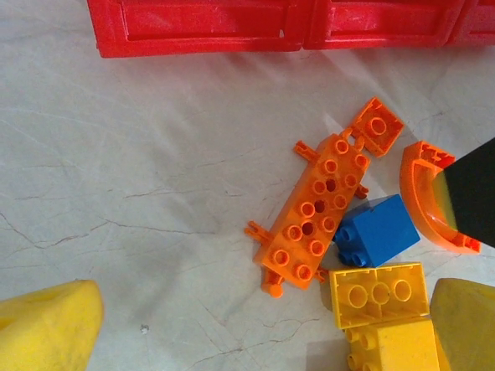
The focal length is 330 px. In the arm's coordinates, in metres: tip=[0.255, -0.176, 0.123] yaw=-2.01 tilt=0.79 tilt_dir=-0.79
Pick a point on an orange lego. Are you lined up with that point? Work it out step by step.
Orange lego: pixel (425, 160)
Where the gripper would land if it went straight down: (206, 282)
Offset right in the picture ≈ 0.149 m
Offset up in the picture ≈ 0.081 m
Picture right, in the arm's axes = (cos(yaw), sin(yaw)) = (cos(-2.01), sin(-2.01)) = (-0.425, -0.905)
Picture up, in the arm's axes = (-sin(yaw), cos(yaw)) = (0.905, -0.425)
Move = offset right × picture right + offset up × picture up = 0.149 × (-0.425, -0.905) + 0.081 × (0.905, -0.425) = (0.010, -0.169) m
Goal = tip + move = (0.255, -0.176) + (0.010, -0.169) = (0.265, -0.345) m
Distance to move = √(0.010² + (-0.169)²) = 0.169 m
Lined up (within 0.02 m)? 0.169 ≥ 0.02, so no
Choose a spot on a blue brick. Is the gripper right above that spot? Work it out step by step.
Blue brick: pixel (374, 233)
Where the gripper would land if it went straight down: (206, 282)
Offset right in the picture ≈ 0.091 m
Offset up in the picture ≈ 0.026 m
Picture right, in the arm's axes = (cos(yaw), sin(yaw)) = (cos(-2.01), sin(-2.01)) = (-0.425, -0.905)
Picture up, in the arm's axes = (-sin(yaw), cos(yaw)) = (0.905, -0.425)
Move = offset right × picture right + offset up × picture up = 0.091 × (-0.425, -0.905) + 0.026 × (0.905, -0.425) = (-0.015, -0.093) m
Goal = tip + move = (0.255, -0.176) + (-0.015, -0.093) = (0.240, -0.269) m
Distance to move = √((-0.015)² + (-0.093)²) = 0.094 m
Lined up (within 0.02 m)? 0.094 ≥ 0.02, so no
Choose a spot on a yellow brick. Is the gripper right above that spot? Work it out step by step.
Yellow brick: pixel (386, 293)
Where the gripper would land if it went straight down: (206, 282)
Offset right in the picture ≈ 0.105 m
Offset up in the picture ≈ -0.008 m
Picture right, in the arm's axes = (cos(yaw), sin(yaw)) = (cos(-2.01), sin(-2.01)) = (-0.425, -0.905)
Picture up, in the arm's axes = (-sin(yaw), cos(yaw)) = (0.905, -0.425)
Move = offset right × picture right + offset up × picture up = 0.105 × (-0.425, -0.905) + (-0.008) × (0.905, -0.425) = (-0.052, -0.092) m
Goal = tip + move = (0.255, -0.176) + (-0.052, -0.092) = (0.203, -0.268) m
Distance to move = √((-0.052)² + (-0.092)²) = 0.106 m
Lined up (within 0.02 m)? 0.106 ≥ 0.02, so no
